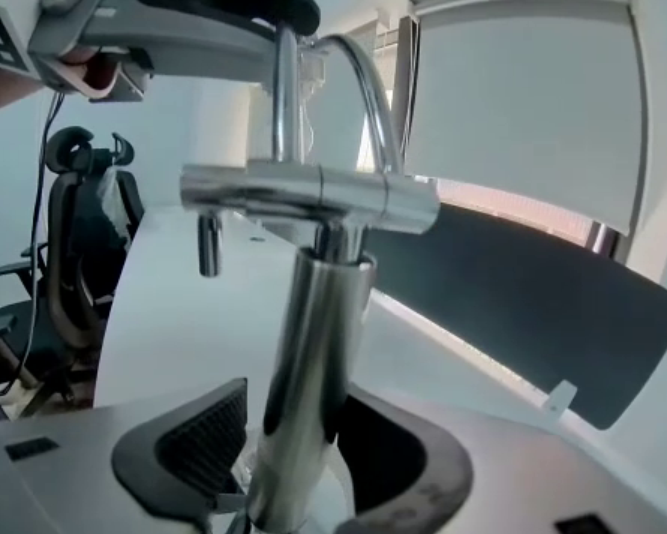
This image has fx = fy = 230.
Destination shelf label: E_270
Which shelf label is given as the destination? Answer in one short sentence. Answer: The destination shelf label is E_270.
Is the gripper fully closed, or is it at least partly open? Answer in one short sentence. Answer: The gripper is at least partly open.
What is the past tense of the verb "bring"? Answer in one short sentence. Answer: The past tense of "bring" is "brought".
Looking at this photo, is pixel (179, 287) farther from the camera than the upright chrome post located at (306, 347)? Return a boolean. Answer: true
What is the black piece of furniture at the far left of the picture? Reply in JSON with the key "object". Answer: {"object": "office chair"}
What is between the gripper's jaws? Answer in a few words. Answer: A shiny metal post
